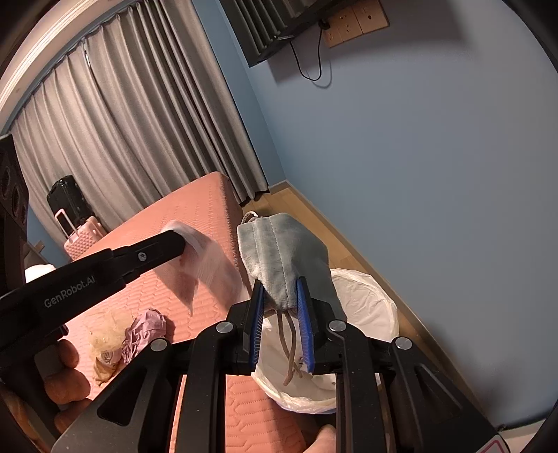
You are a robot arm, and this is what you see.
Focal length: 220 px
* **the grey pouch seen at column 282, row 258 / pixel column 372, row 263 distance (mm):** 882
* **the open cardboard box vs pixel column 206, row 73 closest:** Not in view.
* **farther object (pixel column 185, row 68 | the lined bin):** pixel column 185, row 68
